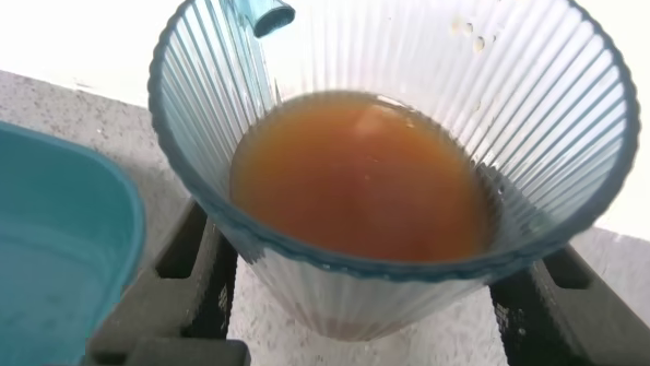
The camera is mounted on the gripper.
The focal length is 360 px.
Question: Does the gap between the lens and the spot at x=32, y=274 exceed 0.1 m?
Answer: yep

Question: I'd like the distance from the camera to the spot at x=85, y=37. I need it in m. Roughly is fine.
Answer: The camera is 0.29 m from the spot at x=85, y=37.

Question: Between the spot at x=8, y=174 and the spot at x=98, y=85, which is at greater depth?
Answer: The spot at x=98, y=85 is the farther one.

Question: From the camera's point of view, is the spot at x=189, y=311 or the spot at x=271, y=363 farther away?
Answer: I'd go with the spot at x=271, y=363.

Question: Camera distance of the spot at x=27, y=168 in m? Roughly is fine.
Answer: 0.22 m from the camera.

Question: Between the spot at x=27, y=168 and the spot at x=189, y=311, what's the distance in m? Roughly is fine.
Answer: Straight line: 0.22 m.

